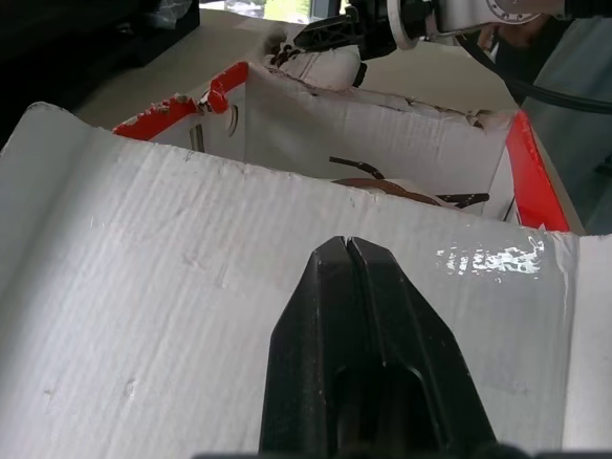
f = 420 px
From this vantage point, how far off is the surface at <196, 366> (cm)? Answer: I'd say 12.8 centimeters.
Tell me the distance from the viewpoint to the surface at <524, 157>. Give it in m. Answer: The depth is 0.213 meters.
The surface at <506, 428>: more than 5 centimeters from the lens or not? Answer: Yes.
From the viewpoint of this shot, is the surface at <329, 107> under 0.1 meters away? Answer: No.
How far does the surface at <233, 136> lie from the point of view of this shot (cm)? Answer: I'd say 27.2 centimeters.
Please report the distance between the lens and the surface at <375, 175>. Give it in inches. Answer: 11.5 inches, roughly.
